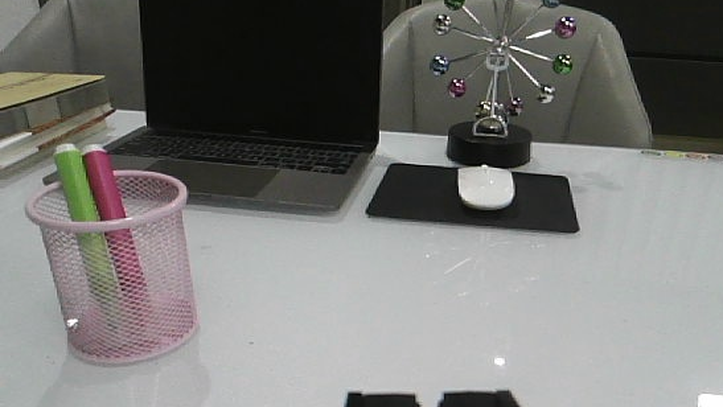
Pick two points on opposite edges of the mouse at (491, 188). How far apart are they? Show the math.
Real span ≈ 5.8 cm
Edges: (457, 188), (514, 188)
Span in the image = 514 - 457 = 57 px
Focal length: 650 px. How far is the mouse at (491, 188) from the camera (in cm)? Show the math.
Depth = focal length · real span / span in the image = 650 · 5.8 / 57 = 66.1 cm
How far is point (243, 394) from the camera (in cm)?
39.2
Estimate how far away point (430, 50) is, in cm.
103.5
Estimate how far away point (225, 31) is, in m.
0.790
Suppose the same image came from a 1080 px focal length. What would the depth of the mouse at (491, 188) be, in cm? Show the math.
Depth = focal length · real span / span in the image = 1080 · 5.8 / 57 = 109.9 cm
